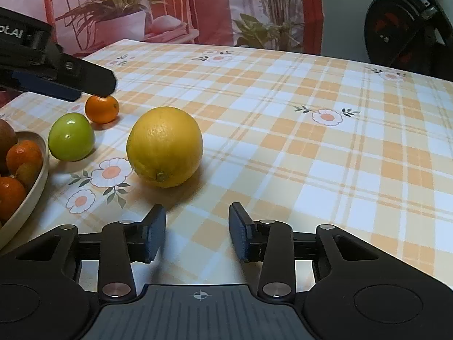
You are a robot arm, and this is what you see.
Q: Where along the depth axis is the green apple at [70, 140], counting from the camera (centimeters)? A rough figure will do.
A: 23 centimeters
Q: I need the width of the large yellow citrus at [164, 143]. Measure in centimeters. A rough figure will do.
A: 5 centimeters
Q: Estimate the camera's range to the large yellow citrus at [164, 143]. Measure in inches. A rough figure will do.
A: 7 inches
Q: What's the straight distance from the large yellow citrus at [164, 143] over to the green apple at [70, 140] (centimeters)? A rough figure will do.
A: 11 centimeters
